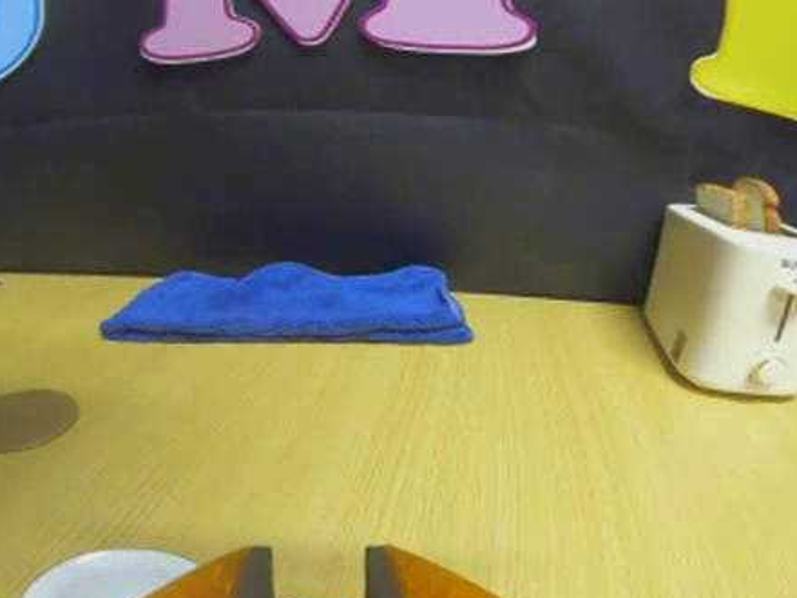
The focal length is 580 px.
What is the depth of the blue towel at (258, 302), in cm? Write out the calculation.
Real size ≈ 35.1 cm
Edges: (131, 301), (459, 304)
Apparent size = √((459 − 131)² + (304 − 301)²) = 328 px
Depth = focal length × real size ÷ apparent size = 580 × 35.1 ÷ 328 = 62.1 cm
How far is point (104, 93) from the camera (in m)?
0.574
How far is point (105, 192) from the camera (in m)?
0.664
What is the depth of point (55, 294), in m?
0.713
